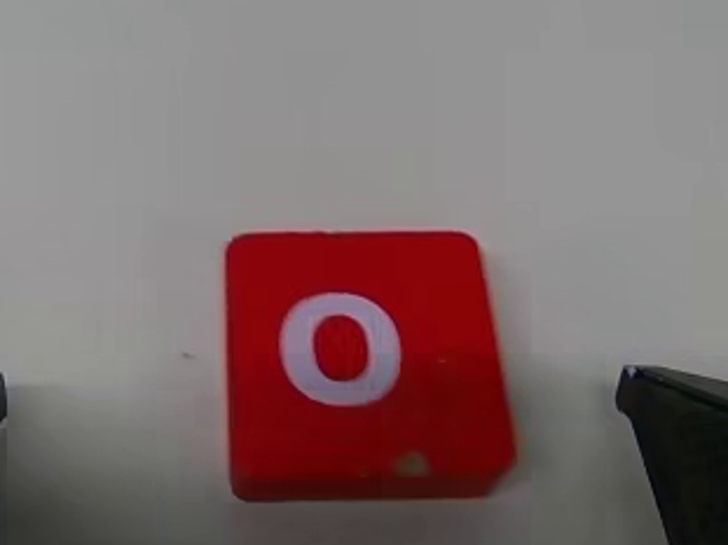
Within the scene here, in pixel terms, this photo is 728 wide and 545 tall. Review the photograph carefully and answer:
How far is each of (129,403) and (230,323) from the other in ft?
0.05

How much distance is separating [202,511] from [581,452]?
0.153 feet

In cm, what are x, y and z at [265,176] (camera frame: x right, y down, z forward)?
(-1.4, -1.3, 13.1)

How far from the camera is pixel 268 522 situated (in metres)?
0.10

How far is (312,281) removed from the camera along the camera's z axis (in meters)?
0.11

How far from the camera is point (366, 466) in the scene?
4.02 inches

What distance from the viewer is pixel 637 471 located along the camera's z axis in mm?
117

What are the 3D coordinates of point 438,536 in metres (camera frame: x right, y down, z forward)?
(0.008, 0.031, 0.108)

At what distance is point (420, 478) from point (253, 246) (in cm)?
3.4

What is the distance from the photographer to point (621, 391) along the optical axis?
0.10m

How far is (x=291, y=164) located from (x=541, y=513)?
0.189ft

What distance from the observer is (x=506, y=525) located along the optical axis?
0.11 metres

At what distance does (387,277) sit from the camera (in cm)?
11.4

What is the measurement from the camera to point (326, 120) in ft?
0.46

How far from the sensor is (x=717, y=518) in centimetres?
8.8

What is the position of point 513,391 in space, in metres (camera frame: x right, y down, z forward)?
(0.018, 0.015, 0.119)
